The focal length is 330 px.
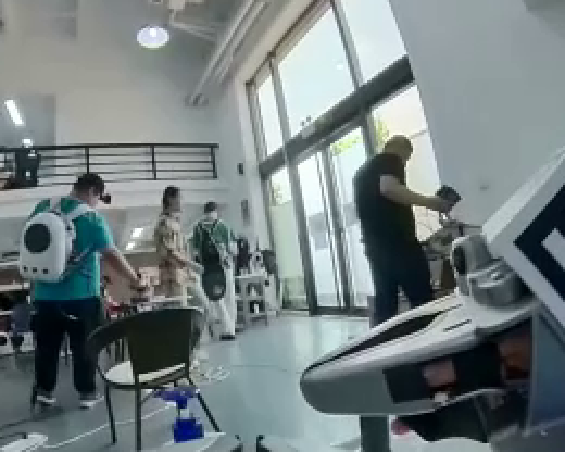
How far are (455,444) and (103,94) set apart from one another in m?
7.09

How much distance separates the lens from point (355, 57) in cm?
392.9

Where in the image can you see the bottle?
(181,413)

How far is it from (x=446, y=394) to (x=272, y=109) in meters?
5.79

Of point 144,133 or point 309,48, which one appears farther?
point 144,133

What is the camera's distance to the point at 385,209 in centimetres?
220.4

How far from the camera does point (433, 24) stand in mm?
2676

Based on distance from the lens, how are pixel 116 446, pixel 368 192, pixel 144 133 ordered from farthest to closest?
1. pixel 144 133
2. pixel 368 192
3. pixel 116 446

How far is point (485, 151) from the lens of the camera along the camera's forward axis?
2441 millimetres

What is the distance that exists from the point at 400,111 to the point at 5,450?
4.30 meters

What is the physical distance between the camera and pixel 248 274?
4.76 m

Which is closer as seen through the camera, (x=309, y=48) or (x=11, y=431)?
(x=11, y=431)

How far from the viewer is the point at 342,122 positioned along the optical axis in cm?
416.1

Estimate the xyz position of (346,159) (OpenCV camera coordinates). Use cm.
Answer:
(82.3, -85.7, 425.5)

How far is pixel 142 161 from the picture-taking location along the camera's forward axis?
5938 millimetres

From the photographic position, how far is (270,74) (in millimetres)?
5391

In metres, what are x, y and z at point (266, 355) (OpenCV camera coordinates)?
(-0.140, 1.205, 2.917)

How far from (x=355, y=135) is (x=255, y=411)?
3406 mm
